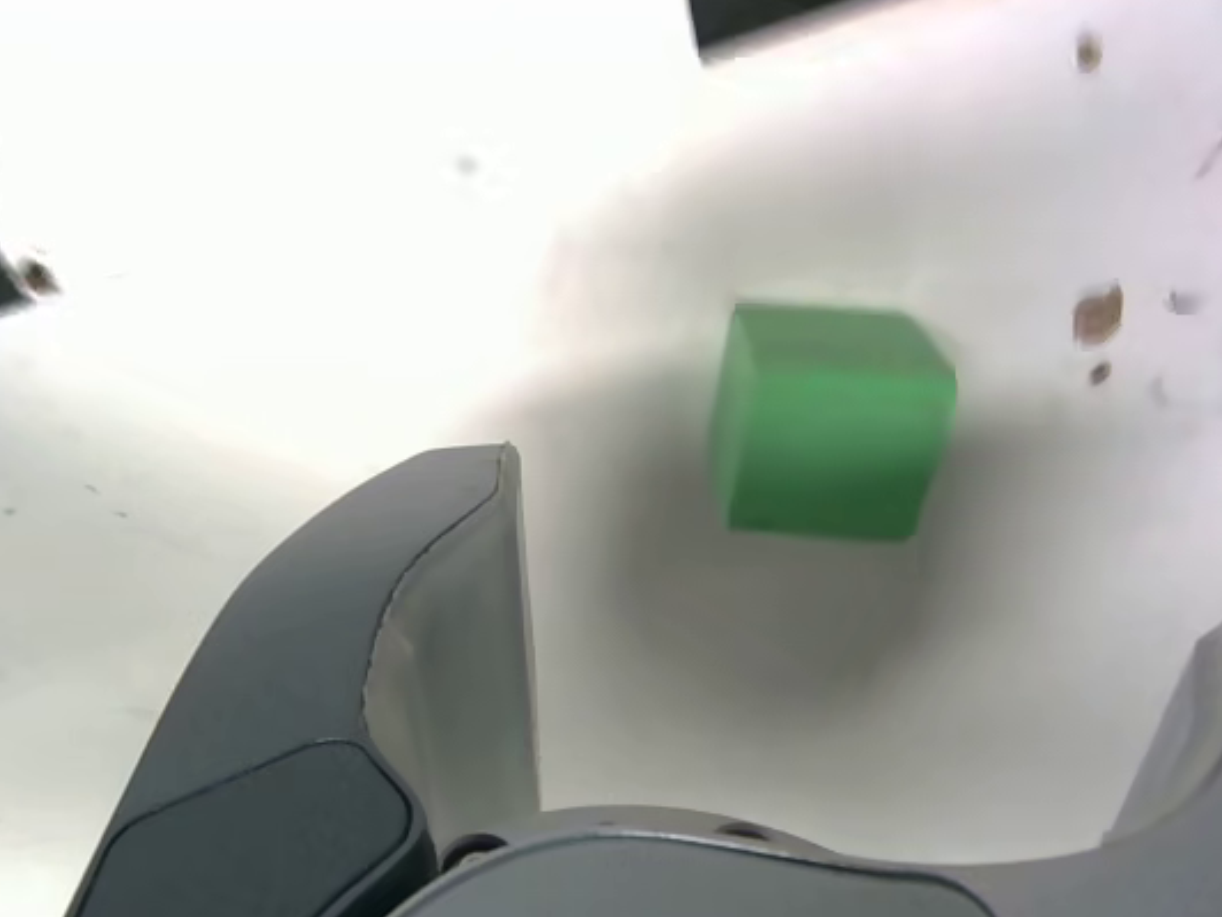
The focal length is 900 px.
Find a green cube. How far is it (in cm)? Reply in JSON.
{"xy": [832, 414], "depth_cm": 17.8}
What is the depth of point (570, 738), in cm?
28.6
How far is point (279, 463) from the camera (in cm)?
24.3
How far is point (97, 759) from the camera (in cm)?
31.3
